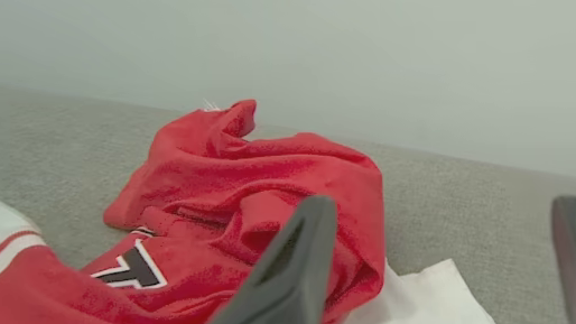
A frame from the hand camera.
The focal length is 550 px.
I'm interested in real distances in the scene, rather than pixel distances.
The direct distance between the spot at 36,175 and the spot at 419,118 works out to 35.4 centimeters.
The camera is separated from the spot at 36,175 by 40.4 centimeters.
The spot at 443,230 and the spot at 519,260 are 5.0 centimeters apart.
